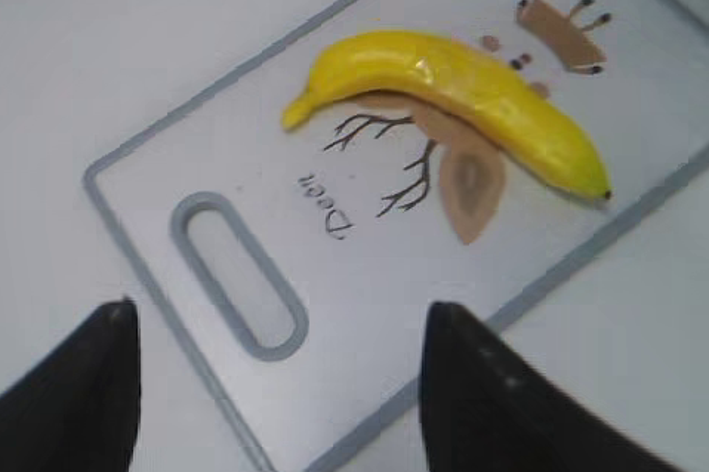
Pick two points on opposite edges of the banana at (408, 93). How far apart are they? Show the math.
True size ~ 15.6 cm
Edge pixels: (312, 71), (584, 134)
Apparent size = sqrt((584 - 312)**2 + (134 - 71)**2) = 279 px
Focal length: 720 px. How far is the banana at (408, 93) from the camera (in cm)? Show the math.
Depth = focal length * true size / apparent size = 720 * 15.6 / 279 = 40.3 cm
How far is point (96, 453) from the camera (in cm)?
9.5
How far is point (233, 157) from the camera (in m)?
0.448
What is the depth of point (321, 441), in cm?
37.5
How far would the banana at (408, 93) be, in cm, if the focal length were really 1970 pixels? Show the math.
Depth = focal length * true size / apparent size = 1970 * 15.6 / 279 = 110.2 cm
